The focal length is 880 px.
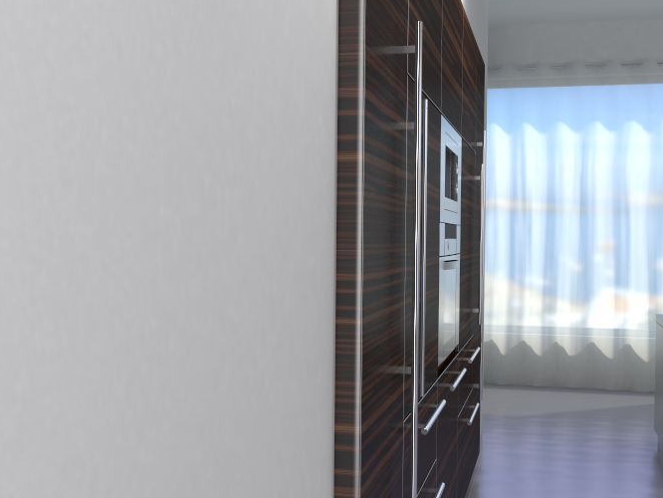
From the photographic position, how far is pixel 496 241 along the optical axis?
8.62 m

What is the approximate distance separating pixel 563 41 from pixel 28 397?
8.38 meters

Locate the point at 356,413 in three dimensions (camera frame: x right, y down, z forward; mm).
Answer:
(57, 368, 1967)

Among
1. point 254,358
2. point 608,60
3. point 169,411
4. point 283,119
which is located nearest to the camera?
point 169,411

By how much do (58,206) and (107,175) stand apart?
10 centimetres

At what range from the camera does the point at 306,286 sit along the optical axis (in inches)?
68.2

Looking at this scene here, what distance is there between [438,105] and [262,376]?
198cm

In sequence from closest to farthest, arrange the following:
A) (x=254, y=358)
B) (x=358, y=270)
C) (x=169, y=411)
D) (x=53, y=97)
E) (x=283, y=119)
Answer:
(x=53, y=97) → (x=169, y=411) → (x=254, y=358) → (x=283, y=119) → (x=358, y=270)

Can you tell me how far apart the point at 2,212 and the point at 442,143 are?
2719mm

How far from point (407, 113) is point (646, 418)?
537 centimetres

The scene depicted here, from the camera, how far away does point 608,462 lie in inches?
223

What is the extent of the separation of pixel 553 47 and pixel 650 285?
245cm

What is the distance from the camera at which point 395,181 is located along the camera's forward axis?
7.75 ft

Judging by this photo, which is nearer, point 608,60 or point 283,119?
point 283,119

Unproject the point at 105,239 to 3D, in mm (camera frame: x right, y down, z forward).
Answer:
(-243, -10, 946)

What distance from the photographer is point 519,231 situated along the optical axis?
856 centimetres

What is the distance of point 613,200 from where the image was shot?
832cm

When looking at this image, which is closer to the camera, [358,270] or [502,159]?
[358,270]

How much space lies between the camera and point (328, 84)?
1.88 metres

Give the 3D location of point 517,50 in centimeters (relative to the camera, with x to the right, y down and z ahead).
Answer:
(181, -193, 862)

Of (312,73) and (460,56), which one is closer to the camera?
(312,73)

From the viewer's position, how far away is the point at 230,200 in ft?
4.32

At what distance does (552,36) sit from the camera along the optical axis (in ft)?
28.0
